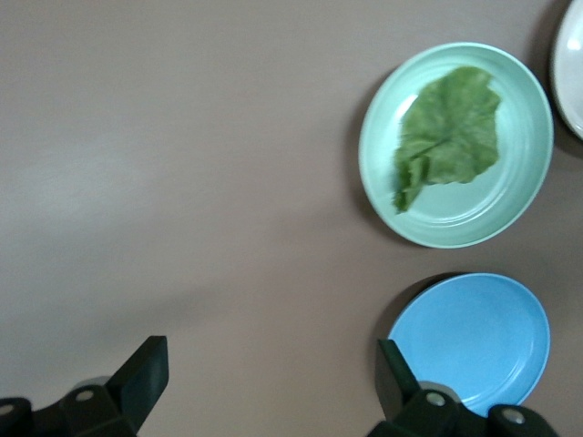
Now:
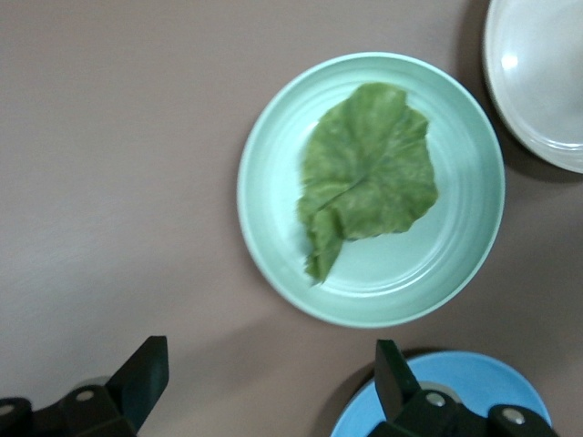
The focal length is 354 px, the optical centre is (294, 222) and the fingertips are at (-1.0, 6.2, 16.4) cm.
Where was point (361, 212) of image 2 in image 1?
[444, 163]
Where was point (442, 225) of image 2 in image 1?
[496, 181]
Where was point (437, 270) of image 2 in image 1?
[487, 214]
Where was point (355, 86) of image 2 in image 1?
[452, 67]
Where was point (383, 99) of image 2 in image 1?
[476, 80]
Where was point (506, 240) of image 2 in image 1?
[541, 199]
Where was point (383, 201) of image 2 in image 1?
[458, 157]
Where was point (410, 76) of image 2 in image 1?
[494, 64]
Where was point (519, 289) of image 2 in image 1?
[544, 237]
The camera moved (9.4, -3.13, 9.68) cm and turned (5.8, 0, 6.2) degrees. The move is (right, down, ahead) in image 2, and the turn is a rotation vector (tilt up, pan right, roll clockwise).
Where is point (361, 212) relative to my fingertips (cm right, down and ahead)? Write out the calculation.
Match in image 1: (444, 163)
Lens distortion: small
Without the rotation = (444, 163) rotated by (-5.8, 0, -6.2) degrees = (437, 184)
Disparity in x = 437 - 361 = 76 px
Pixels from centre = 437 - 294 = 143 px
Depth = (focal length · move right - pixels from centre · move ahead) / disparity = (354 · 9.4 - 143 · 9.68) / 76 = (3327.6 - 1384.24) / 76 = 1943.36 / 76 = 25.6 cm
Right of the camera = (x - centre x) · depth / focal length = (361 - 294) · 25.6 / 354 = 4.8 cm
Down from the camera = (y - centre y) · depth / focal length = (212 - 222) · 25.6 / 354 = -0.7 cm
From the fingertips = (right, down, depth) - fingertips = (4.8, -0.7, 25.6) - (-1.0, 6.2, 16.4) = (5.8, -6.9, 9.2) cm
Between the fingers? no
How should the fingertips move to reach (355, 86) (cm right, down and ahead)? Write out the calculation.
Match in image 1: (452, 67)
Lens distortion: small
Without the rotation = (452, 67) rotated by (-5.8, 0, -6.2) degrees = (431, 93)
Disparity in x = 431 - 355 = 76 px
Pixels from centre = 431 - 294 = 137 px
Depth = (focal length · move right - pixels from centre · move ahead) / disparity = (354 · 9.4 - 137 · 9.68) / 76 = (3327.6 - 1326.16) / 76 = 2001.44 / 76 = 26.3 cm
Right of the camera = (x - centre x) · depth / focal length = (355 - 294) · 26.3 / 354 = 4.5 cm
Down from the camera = (y - centre y) · depth / focal length = (86 - 222) · 26.3 / 354 = -10.1 cm
From the fingertips = (right, down, depth) - fingertips = (4.5, -10.1, 26.3) - (-1.0, 6.2, 16.4) = (5.5, -16.3, 9.9) cm
Between the fingers? no
